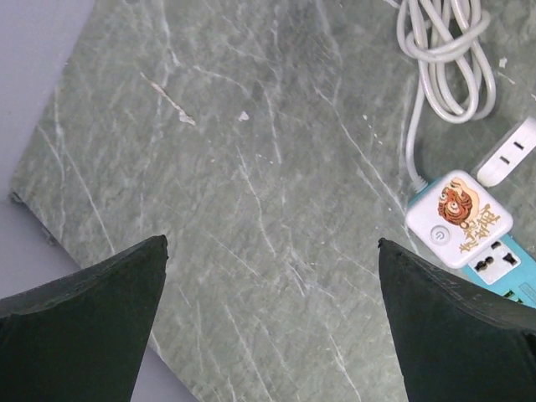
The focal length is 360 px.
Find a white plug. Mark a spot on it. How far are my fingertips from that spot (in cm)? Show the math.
Where the fingertips would meet: at (271, 245), depth ~ 14.9 cm
White plug: at (515, 146), depth ~ 24.8 cm
Forward = object depth - fingertip depth = 24.8 - 14.9 = 9.9 cm
Right of the fingertips ~ 16.4 cm
Down from the fingertips ~ -5.7 cm
Straight-line distance = sqrt(forward**2 + right**2 + down**2) = sqrt(9.9**2 + 16.4**2 + (-5.7)**2) = 20.0 cm
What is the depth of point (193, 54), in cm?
42.8
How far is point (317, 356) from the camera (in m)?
0.405
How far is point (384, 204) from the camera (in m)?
0.366
